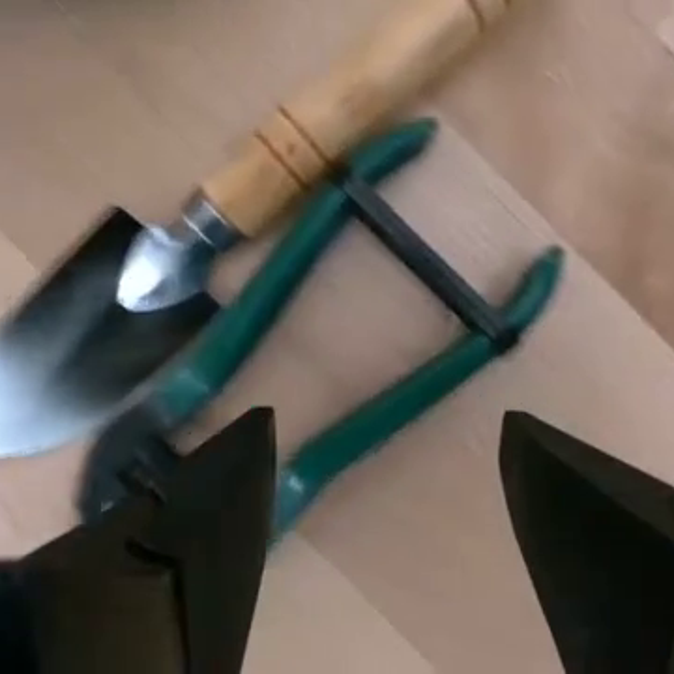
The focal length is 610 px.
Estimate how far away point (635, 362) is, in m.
0.140
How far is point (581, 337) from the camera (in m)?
0.140
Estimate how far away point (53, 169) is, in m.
0.143
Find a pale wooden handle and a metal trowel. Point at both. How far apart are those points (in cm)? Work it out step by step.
Pale wooden handle: at (337, 109), depth ~ 13.0 cm
Metal trowel: at (118, 307), depth ~ 14.2 cm
Difference across the image ~ 6.6 cm
Depth difference = 14.2 - 13.0 = 1.2 cm
Distance = sqrt(difference across the image**2 + depth difference**2) = sqrt(6.6**2 + 1.2**2) = 6.7 cm
